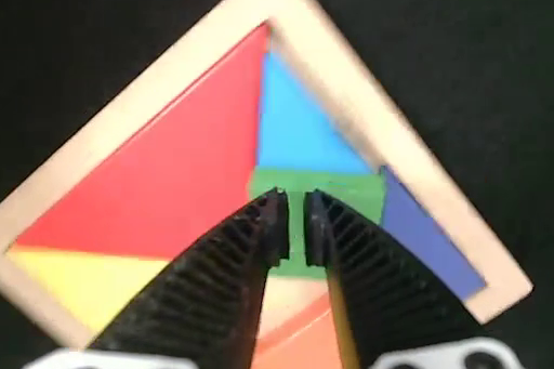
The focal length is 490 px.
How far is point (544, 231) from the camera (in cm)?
15.3
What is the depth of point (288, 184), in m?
0.138
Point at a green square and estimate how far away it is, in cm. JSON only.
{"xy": [364, 192], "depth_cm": 13.7}
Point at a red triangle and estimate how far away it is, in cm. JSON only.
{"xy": [175, 180], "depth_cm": 14.0}
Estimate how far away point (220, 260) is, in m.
0.103
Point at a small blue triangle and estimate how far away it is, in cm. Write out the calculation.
Pixel: (299, 136)
Edge pixels: (258, 163), (322, 110)
Size in pixels = √((322 - 258)² + (163 - 110)²) = 83 px
Physical size ≈ 2.4 cm
Distance from the camera = focal length · physical size / size in pixels = 490 · 2.4 / 83 = 14.2 cm
